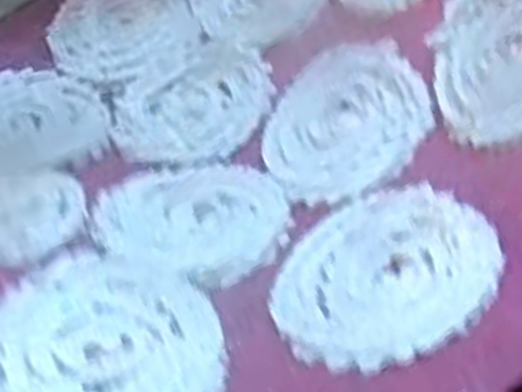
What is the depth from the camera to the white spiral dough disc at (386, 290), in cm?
35.3
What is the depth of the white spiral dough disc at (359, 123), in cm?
42.1
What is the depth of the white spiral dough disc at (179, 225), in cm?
39.8
